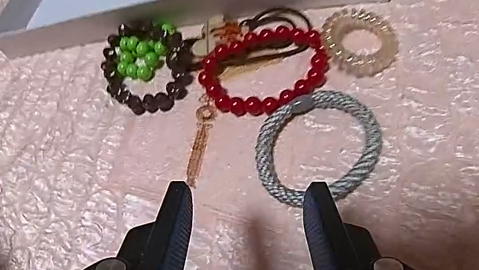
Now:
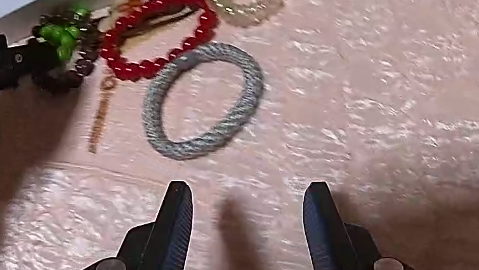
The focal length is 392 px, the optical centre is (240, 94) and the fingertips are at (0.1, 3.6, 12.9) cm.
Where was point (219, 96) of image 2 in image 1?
[336, 147]
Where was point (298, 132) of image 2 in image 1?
[417, 192]
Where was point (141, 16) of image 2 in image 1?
[242, 46]
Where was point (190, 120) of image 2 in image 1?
[304, 167]
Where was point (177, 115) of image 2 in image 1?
[290, 160]
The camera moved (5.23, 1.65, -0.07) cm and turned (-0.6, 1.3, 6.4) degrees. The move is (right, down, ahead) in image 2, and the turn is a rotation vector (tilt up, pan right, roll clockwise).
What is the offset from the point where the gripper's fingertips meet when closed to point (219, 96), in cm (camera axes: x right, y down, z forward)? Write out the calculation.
Same point in image 1: (336, 147)
Lens distortion: small
Without the rotation = (336, 147) rotated by (0.6, -1.3, -6.4) degrees = (332, 132)
Shift in x = 332 - 219 = 113 px
Pixels from centre = 332 - 240 = 92 px
Depth = (focal length × move right - pixels from centre × move ahead) / shift = (392 × 5.23 - 92 × (-0.07)) / 113 = (2050.16 - (-6.44)) / 113 = 2056.6 / 113 = 18.2 cm
Right of the camera = (x - centre x) × depth / focal length = (219 - 240) × 18.2 / 392 = -1.0 cm
Down from the camera = (y - centre y) × depth / focal length = (96 - 94) × 18.2 / 392 = 0.1 cm
Offset = (right, down, depth) - fingertips = (-1.0, 0.1, 18.2) - (0.1, 3.6, 12.9) = (-1.1, -3.5, 5.3) cm
Between the fingers? no
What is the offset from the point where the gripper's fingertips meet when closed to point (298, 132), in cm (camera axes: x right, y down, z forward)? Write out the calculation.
Same point in image 1: (417, 192)
Lens distortion: too large to triangulate
Estimated depth ≈ 15.4 cm
Right of the camera = (x - centre x) × depth / focal length = (298 - 240) × 15.4 / 392 = 2.3 cm
Down from the camera = (y - centre y) × depth / focal length = (132 - 94) × 15.4 / 392 = 1.5 cm
Offset = (right, down, depth) - fingertips = (2.3, 1.5, 15.4) - (0.1, 3.6, 12.9) = (2.2, -2.1, 2.5) cm
Between the fingers? no
